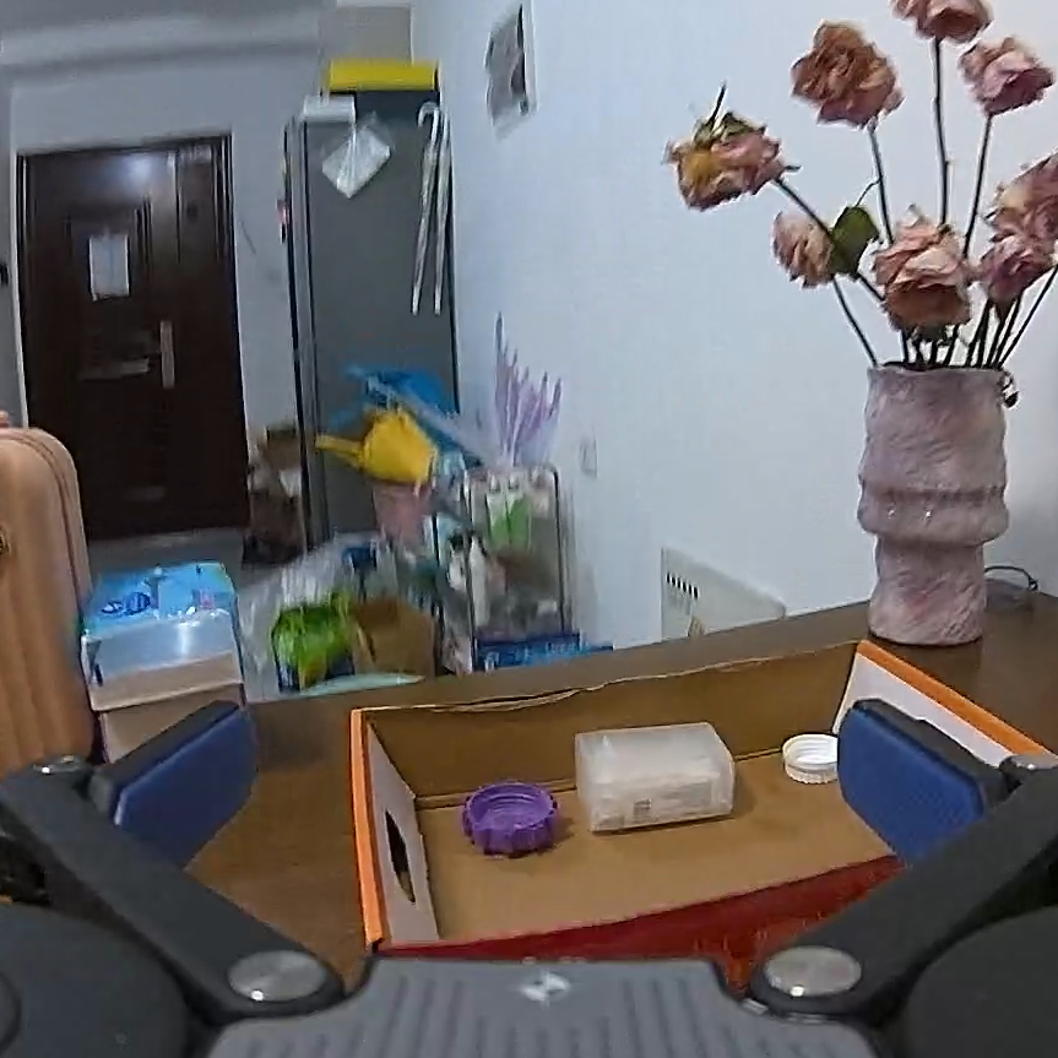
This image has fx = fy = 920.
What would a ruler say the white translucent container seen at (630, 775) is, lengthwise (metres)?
Around 0.089 m
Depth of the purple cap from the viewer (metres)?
Around 0.479 m
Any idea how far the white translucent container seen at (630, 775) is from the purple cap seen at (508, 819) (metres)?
Around 0.072 m
